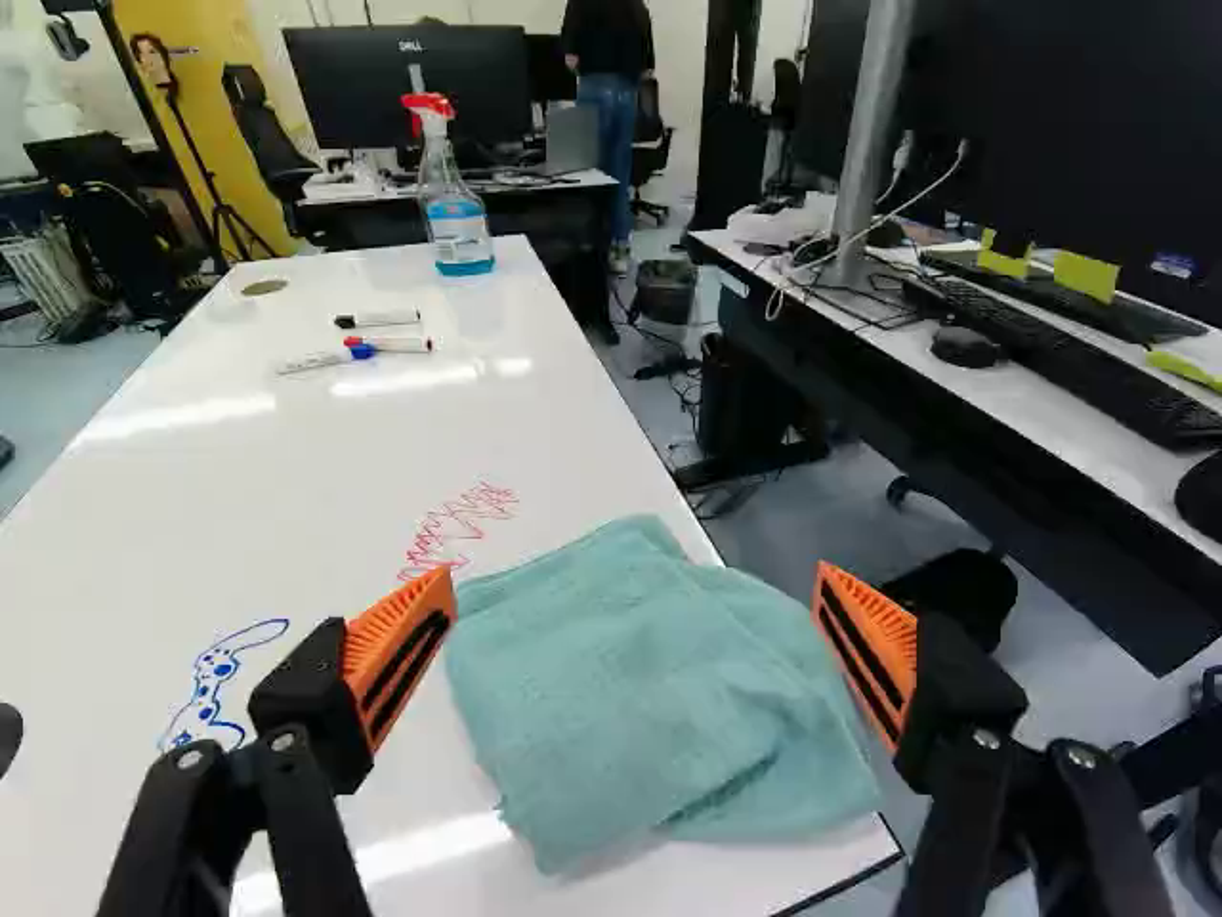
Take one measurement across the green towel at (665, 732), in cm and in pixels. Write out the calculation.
True size ≈ 19.7 cm
Edges: (586, 533), (709, 842)
Size in the image = sqrt((709 - 586)^2 + (842 - 533)^2) = 333 px
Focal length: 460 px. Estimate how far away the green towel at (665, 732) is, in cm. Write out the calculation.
Distance = focal length * true size / size in the image = 460 * 19.7 / 333 = 27.2 cm
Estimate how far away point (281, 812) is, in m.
0.09
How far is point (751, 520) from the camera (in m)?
1.46
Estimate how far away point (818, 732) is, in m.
0.23
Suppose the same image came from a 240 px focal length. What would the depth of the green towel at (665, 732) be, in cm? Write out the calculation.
Distance = focal length * true size / size in the image = 240 * 19.7 / 333 = 14.2 cm
